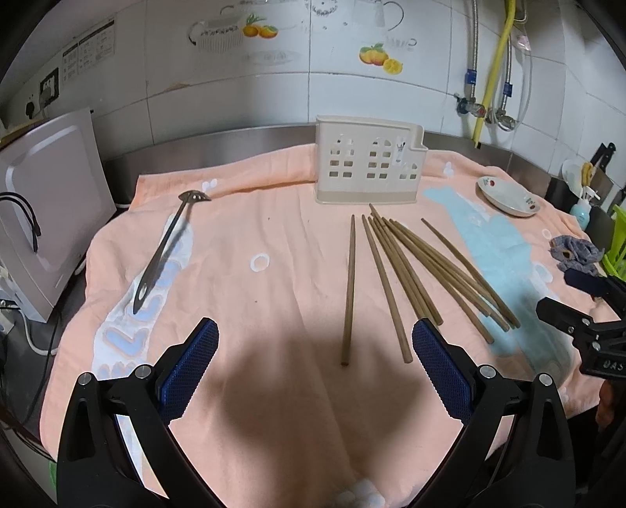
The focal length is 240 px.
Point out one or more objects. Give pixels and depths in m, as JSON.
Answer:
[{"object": "peach towel", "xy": [274, 281], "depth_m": 0.259}, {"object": "cream utensil holder", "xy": [370, 172], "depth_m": 0.369}, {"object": "small dish", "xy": [509, 195], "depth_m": 0.466}, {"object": "metal slotted spoon", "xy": [156, 258], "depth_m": 0.266}, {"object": "wooden chopsticks", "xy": [411, 270], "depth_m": 0.273}]

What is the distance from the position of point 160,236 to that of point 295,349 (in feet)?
0.848

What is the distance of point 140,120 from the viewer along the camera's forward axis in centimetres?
33.8

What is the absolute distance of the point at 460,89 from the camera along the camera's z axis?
0.408m

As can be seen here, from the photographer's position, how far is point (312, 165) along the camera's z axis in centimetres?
44.0

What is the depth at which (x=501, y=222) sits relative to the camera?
0.385 meters

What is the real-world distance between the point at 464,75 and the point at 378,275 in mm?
557

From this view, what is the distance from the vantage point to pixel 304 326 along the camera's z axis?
0.217 meters

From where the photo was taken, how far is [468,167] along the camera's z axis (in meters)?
0.504

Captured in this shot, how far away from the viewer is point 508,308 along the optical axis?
0.217 meters

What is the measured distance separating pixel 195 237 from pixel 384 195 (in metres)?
0.314

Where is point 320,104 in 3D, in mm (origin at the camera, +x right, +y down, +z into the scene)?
(10, -294, 413)

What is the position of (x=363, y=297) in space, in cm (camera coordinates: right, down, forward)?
(5.0, 4.6, 24.6)

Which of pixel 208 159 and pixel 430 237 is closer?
pixel 430 237

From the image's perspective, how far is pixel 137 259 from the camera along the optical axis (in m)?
0.265

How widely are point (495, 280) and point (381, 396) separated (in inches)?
9.15

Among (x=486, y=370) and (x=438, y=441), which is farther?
(x=438, y=441)

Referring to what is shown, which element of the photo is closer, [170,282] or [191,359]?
[191,359]
